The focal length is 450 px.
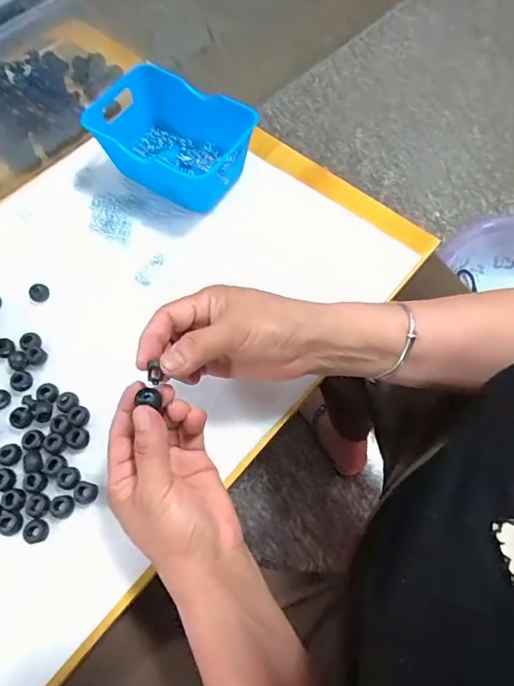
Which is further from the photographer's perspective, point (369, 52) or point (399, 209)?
point (369, 52)

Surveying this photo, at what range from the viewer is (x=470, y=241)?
2.375 feet

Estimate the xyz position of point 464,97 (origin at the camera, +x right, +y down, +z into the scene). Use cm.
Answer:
(53.4, -63.1, 116.9)

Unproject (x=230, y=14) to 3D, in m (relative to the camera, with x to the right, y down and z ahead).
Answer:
(-0.084, -1.029, 1.420)

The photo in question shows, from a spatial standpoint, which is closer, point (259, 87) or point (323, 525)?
point (323, 525)

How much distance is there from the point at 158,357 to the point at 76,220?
0.26m

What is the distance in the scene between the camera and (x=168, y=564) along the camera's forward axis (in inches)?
10.72

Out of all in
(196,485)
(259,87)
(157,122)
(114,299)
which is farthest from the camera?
(259,87)

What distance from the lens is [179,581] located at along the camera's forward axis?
272mm

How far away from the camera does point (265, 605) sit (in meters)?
0.29

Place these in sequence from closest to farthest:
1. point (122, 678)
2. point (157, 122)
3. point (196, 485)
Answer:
point (196, 485) < point (122, 678) < point (157, 122)

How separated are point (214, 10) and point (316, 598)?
164.6 centimetres

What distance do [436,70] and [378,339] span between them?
1.17 metres

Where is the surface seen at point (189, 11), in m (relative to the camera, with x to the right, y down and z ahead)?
(-0.218, -1.067, 1.459)

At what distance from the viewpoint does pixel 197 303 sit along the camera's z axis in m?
0.32

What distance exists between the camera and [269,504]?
83.8cm

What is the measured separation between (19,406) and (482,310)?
0.38 metres

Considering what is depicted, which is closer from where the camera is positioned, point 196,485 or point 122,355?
point 196,485

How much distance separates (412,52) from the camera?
1.19 meters

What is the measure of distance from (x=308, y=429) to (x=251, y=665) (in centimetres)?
61.9

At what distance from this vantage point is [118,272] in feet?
1.45

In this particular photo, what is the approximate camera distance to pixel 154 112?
483 millimetres

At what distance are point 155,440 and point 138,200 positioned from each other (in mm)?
293
